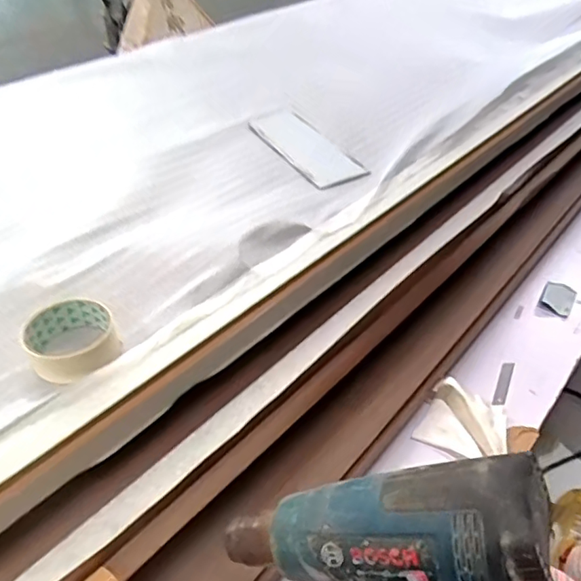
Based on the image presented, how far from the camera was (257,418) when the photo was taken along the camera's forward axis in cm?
59.2

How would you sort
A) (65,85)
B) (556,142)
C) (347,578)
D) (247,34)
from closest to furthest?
(347,578) < (65,85) < (556,142) < (247,34)

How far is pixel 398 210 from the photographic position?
2.560 feet

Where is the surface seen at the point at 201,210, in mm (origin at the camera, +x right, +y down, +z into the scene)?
(-119, -107, 692)

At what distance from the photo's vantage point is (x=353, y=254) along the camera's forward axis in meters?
0.726

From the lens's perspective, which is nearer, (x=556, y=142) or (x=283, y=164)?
(x=283, y=164)

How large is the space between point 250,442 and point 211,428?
1.83 inches

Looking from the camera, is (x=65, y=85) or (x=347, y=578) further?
(x=65, y=85)

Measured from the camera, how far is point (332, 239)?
2.290 ft

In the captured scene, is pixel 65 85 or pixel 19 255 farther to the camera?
pixel 65 85

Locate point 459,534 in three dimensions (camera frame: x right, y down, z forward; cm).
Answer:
(9.5, 13.7, 29.3)

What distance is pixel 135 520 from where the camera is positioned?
0.504 metres

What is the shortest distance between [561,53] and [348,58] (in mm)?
591

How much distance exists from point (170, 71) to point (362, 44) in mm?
610

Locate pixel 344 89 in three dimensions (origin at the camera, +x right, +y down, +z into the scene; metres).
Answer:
(0.162, -0.604, 1.562)

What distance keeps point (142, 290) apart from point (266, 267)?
0.491ft

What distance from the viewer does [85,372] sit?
0.508m

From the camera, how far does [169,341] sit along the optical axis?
55.7cm

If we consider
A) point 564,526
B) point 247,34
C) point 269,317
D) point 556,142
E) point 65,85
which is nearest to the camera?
point 269,317

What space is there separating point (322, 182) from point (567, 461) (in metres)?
0.671

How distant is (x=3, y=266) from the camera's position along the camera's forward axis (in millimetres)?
631

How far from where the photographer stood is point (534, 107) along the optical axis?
1.057 metres

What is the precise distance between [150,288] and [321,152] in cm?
38.8
